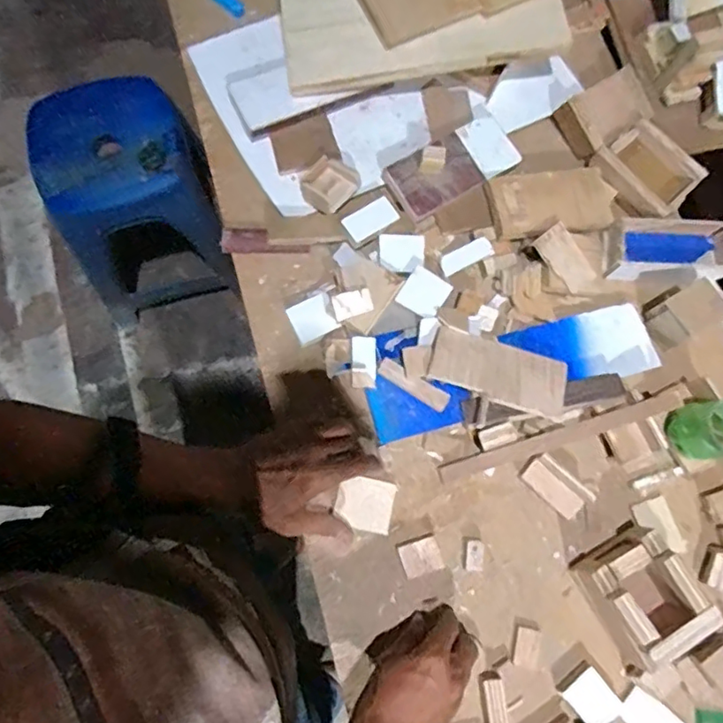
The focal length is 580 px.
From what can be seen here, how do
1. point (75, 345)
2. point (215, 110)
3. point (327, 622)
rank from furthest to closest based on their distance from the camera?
point (75, 345), point (215, 110), point (327, 622)

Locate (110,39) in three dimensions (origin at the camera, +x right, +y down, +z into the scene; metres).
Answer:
(-0.589, -0.756, 1.331)

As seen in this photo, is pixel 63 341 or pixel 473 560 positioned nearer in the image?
pixel 473 560

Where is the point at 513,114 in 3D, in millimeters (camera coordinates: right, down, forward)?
(179, -292, 685)

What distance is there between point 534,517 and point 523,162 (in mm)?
408

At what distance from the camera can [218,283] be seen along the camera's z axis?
1.324 m

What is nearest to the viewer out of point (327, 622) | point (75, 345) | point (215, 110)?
point (327, 622)

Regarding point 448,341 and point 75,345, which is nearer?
point 448,341

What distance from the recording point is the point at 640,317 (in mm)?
653

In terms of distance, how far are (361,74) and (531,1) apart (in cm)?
19.6

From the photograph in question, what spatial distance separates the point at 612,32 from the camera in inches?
28.53

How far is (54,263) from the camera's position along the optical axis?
4.309 ft

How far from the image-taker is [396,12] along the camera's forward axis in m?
0.639

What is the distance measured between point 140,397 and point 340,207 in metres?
0.887

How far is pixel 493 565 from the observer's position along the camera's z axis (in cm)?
60.3

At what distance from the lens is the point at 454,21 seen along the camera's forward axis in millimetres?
635

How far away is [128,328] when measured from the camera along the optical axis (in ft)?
4.336

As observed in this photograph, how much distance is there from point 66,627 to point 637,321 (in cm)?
61.1

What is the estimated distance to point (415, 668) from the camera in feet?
1.616

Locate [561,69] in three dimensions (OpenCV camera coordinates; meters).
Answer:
(0.240, -0.351, 0.699)

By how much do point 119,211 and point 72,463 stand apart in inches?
26.54

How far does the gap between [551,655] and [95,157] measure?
969 mm

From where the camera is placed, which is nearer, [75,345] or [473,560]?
[473,560]
